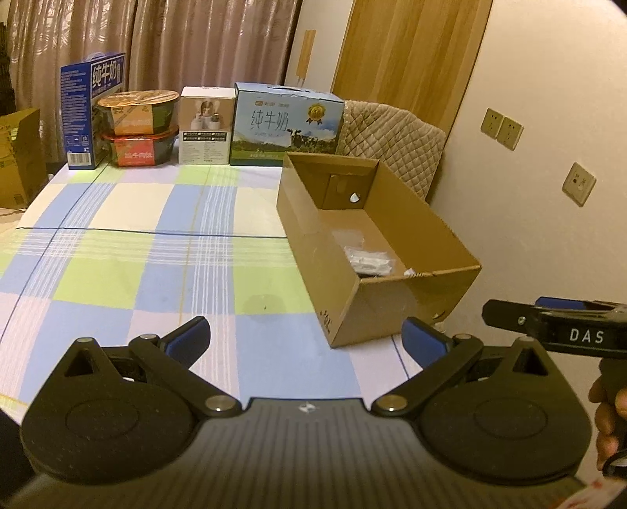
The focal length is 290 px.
Prompt: How far off is point (101, 223) from point (232, 491) in cm? Round it. Number only.
Response: 56

Prompt: How far away from the viewer does point (371, 187) sit in cm? Round it. Number only.
Response: 62

Prompt: depth of point (133, 462)
Report lengths in cm. Round it. Number only.
Response: 4

Prompt: Taking depth into account, what's the distance between point (371, 187) and point (92, 303) in cm? Round it. Number only.
Response: 57

